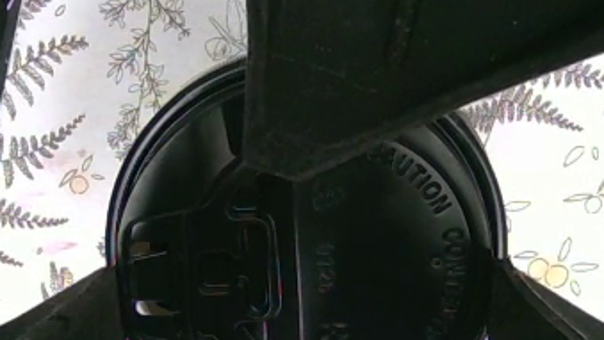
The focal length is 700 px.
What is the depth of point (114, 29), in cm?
26.8
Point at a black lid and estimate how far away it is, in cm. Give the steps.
Location: (303, 314)
Opposite edges: (109, 219), (485, 310)
Size in the image = sqrt((485 - 109)**2 + (310 - 219)**2) = 387 px
True size ~ 8.2 cm
Depth = focal length * true size / size in the image = 700 * 8.2 / 387 = 14.8 cm
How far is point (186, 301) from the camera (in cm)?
14.4
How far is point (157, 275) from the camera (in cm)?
14.3
